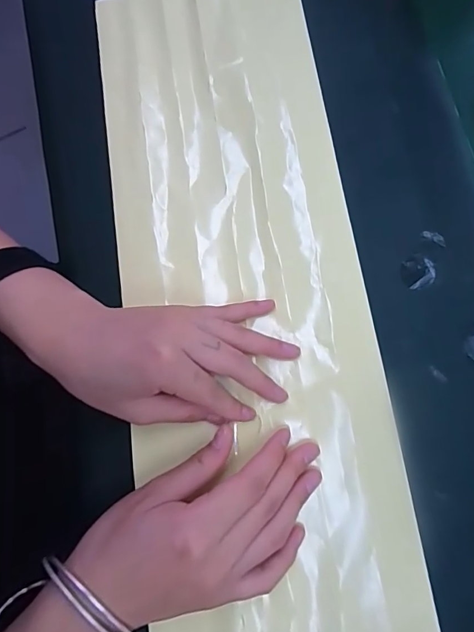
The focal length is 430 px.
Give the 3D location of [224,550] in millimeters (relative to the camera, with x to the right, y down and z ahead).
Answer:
(-3, 116, 244)

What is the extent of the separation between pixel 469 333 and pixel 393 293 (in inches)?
2.23

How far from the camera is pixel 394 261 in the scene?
0.951ft

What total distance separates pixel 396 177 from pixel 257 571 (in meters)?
0.27

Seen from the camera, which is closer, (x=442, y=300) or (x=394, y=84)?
(x=442, y=300)

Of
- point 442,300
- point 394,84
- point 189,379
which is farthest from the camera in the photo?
point 394,84

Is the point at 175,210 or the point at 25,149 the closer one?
the point at 175,210

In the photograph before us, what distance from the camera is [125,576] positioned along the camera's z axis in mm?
242

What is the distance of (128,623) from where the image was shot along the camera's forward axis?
25.4 centimetres

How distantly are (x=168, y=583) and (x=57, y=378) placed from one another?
0.397ft

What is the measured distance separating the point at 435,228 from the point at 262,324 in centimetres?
14.1

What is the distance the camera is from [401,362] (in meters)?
0.30

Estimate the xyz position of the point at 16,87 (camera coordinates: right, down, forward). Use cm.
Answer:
(-59.4, -64.2, 118.1)

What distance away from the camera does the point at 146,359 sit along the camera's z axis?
240 millimetres

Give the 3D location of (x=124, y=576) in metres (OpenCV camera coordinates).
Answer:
(-0.052, 0.123, 0.243)

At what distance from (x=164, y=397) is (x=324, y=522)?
0.13 m

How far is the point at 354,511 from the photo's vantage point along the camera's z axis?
279mm

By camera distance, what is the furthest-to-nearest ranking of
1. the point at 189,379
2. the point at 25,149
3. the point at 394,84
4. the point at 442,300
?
the point at 25,149, the point at 394,84, the point at 442,300, the point at 189,379

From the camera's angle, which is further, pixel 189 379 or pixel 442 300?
pixel 442 300

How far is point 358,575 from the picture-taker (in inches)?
11.09

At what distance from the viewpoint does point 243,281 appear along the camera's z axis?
0.986 feet

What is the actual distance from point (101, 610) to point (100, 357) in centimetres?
12.3

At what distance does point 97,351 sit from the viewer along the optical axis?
253 mm
